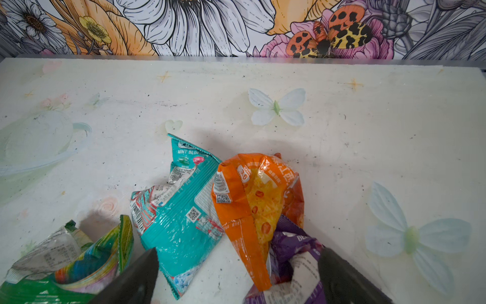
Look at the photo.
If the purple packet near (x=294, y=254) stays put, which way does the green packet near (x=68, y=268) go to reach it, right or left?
right

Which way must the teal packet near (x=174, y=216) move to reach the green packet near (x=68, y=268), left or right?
left

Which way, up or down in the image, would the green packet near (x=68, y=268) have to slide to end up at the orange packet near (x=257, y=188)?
up

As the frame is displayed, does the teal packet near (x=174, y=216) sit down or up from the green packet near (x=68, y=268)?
up

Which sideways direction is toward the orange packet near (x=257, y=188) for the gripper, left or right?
right

